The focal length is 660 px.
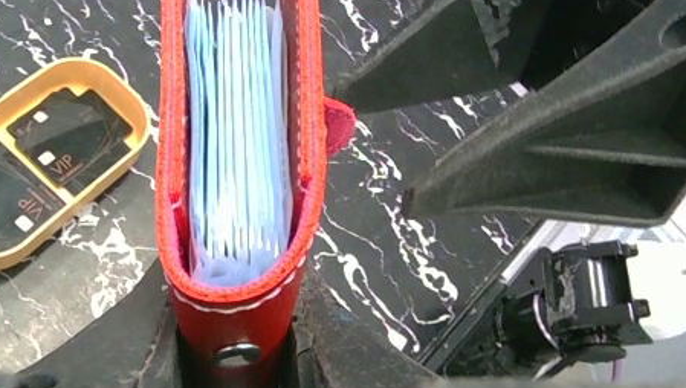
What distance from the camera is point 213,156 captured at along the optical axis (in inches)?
3.77

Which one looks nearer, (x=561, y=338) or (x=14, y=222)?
(x=14, y=222)

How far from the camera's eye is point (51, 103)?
0.524m

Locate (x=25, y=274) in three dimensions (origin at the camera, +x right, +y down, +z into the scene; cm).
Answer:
(-23.9, 6.1, 46.9)

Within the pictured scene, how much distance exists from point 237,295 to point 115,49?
55.8cm

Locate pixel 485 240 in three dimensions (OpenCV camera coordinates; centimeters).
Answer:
(13.8, 4.6, 68.9)

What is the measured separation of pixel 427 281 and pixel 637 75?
18.81 inches

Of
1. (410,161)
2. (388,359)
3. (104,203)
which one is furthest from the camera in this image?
(410,161)

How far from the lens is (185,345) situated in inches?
3.72

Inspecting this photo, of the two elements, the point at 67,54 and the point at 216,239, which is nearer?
the point at 216,239

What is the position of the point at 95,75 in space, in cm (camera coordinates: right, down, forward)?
(-21.2, -10.1, 53.9)

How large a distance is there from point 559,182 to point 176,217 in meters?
0.144

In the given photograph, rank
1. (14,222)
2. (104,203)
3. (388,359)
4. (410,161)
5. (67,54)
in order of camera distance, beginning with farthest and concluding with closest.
(410,161), (67,54), (104,203), (14,222), (388,359)

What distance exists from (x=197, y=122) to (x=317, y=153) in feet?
0.065

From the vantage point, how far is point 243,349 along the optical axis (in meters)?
0.095

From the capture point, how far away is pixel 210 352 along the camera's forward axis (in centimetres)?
9.5

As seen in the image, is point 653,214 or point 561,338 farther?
point 561,338

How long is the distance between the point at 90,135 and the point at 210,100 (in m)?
0.470

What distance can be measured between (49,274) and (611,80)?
430 mm

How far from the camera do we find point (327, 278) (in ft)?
1.935

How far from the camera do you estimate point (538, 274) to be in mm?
686

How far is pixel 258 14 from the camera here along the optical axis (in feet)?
0.371

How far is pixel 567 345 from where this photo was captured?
0.570m
